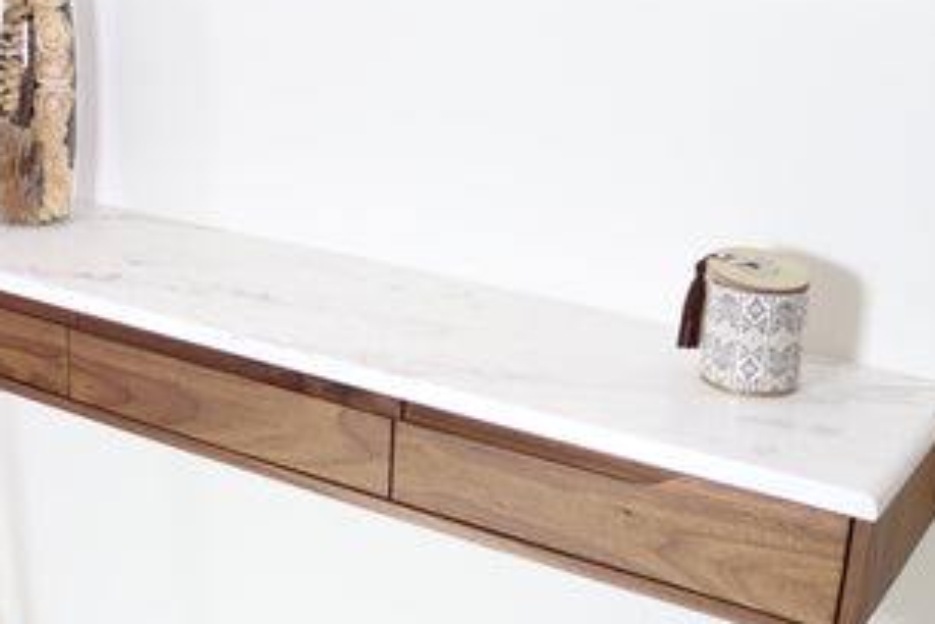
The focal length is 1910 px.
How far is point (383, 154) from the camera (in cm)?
211.3
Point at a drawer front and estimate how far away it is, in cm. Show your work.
Position in the image: (637, 521)
Opposite edges: (398, 463), (841, 576)
Apparent size = √((841 - 398)² + (576 - 463)²) = 457 px
Physical size ≈ 40.3 cm
Depth = focal length × physical size / apparent size = 1910 × 40.3 / 457 = 168.4 cm
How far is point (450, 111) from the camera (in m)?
2.054
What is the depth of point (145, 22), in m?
2.245
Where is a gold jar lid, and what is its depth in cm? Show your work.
Position in the image: (759, 270)
Opposite edges: (707, 264), (808, 279)
Apparent size = √((808 - 707)² + (279 - 264)²) = 102 px
Physical size ≈ 9.4 cm
Depth = focal length × physical size / apparent size = 1910 × 9.4 / 102 = 176.0 cm
